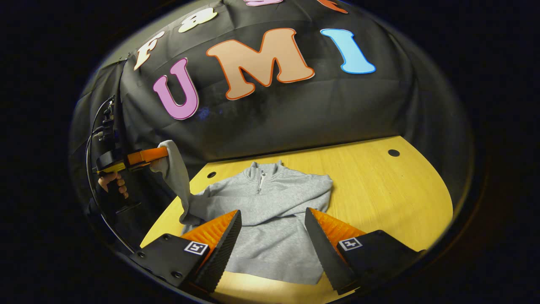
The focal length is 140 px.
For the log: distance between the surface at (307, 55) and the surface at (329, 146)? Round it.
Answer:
Straight line: 46 cm.
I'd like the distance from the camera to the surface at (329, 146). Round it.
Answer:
I'd say 57 cm.
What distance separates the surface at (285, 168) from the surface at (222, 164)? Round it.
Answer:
~41 cm
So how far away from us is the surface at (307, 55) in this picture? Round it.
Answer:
It's roughly 38 cm from the lens.
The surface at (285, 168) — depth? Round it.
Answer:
50 cm.
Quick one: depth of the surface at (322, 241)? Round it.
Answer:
The camera is 8 cm from the surface at (322, 241).
